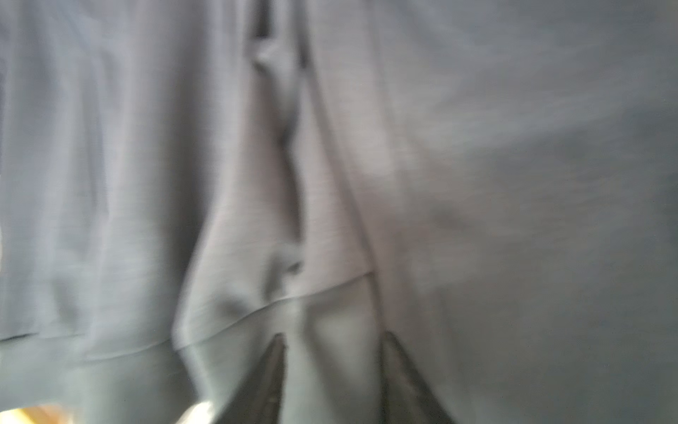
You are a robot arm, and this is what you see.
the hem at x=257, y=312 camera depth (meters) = 0.106
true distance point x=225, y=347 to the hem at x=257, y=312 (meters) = 0.020
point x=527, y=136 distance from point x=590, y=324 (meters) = 0.067
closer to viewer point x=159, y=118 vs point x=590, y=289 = point x=590, y=289
